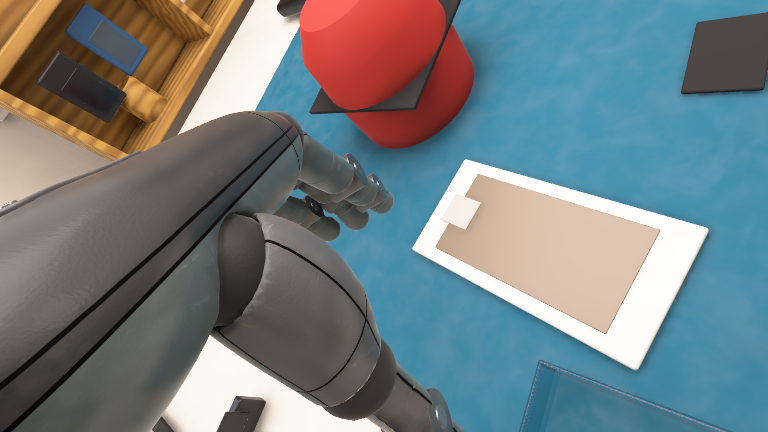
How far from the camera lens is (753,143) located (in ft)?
1.46

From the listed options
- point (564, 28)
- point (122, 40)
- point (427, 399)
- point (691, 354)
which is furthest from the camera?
point (122, 40)

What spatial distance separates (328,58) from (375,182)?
0.46 metres

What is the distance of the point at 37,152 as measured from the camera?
1.45 m

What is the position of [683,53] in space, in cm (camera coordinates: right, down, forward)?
(41.5, -22.5, 53.3)

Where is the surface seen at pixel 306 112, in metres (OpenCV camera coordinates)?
(-0.205, -0.274, 1.017)

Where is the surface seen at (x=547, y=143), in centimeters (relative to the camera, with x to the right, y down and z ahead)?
(25.1, -11.1, 59.1)

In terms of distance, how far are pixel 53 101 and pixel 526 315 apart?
171.1 centimetres

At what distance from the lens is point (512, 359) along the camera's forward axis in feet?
1.61

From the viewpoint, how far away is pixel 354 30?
57.3 centimetres

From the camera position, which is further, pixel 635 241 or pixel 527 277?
pixel 527 277

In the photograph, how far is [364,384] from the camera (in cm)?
10.9

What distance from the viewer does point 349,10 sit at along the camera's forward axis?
1.854 ft

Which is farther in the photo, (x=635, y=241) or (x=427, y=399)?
(x=635, y=241)

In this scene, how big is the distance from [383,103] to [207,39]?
1.26 meters

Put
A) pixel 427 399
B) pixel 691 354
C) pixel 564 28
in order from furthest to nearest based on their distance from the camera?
pixel 564 28, pixel 691 354, pixel 427 399

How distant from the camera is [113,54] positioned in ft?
4.50

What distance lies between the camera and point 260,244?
8.8 centimetres

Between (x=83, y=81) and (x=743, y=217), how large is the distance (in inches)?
67.27

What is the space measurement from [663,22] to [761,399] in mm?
506

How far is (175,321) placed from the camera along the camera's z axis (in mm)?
66

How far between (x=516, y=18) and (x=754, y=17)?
35.1cm

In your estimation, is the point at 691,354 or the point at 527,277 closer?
the point at 691,354
